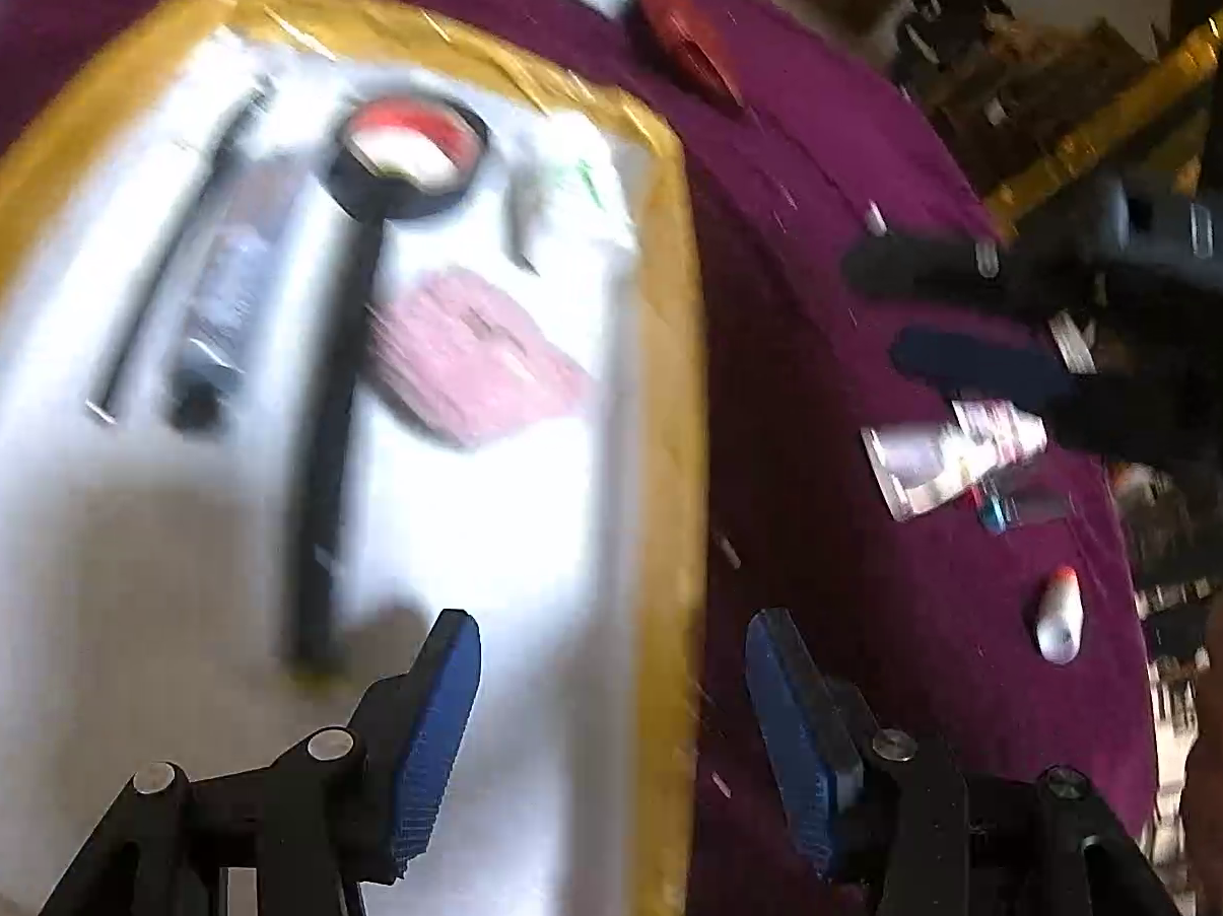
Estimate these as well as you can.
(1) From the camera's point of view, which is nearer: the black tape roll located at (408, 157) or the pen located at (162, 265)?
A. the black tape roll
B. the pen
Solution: B.
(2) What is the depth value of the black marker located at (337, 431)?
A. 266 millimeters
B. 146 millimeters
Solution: B.
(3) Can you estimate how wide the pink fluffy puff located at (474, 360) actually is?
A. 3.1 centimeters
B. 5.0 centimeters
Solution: B.
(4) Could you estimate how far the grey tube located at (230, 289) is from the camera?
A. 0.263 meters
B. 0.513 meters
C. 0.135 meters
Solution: C.
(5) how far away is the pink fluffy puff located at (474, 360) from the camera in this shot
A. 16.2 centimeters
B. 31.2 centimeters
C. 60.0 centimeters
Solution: A.
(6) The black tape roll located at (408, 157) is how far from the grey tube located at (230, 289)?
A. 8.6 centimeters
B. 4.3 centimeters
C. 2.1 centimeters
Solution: A.
